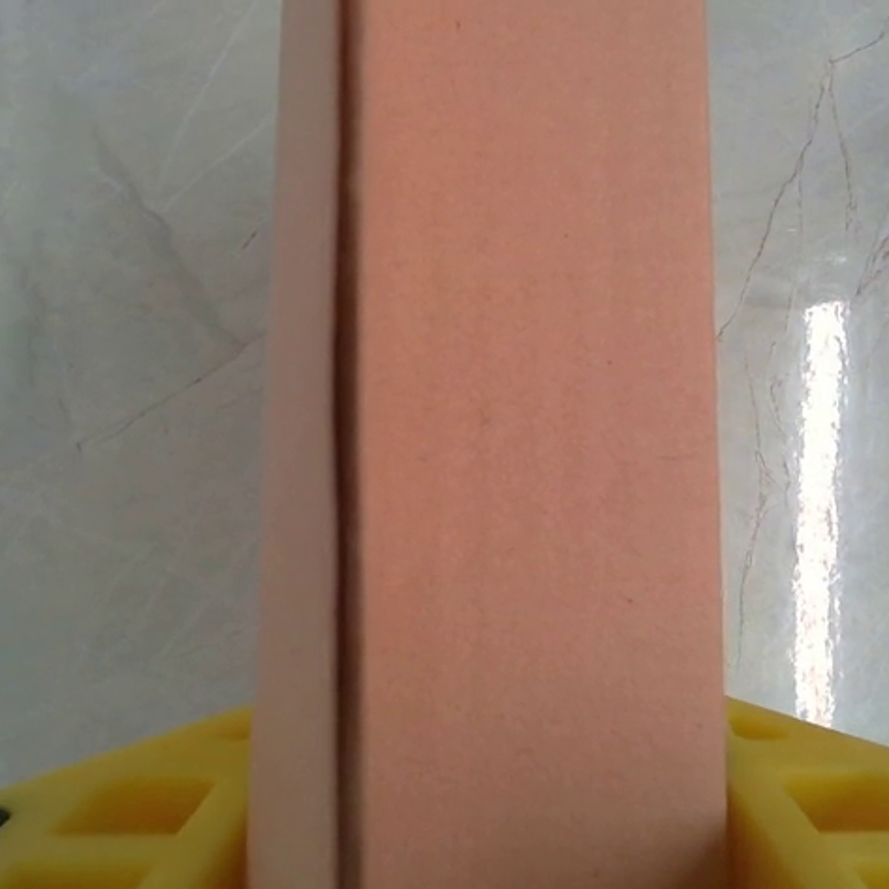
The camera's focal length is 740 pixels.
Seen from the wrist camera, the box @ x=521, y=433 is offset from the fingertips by 0.002 m right.
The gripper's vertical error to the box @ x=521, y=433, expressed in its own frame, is 0.047 m up.
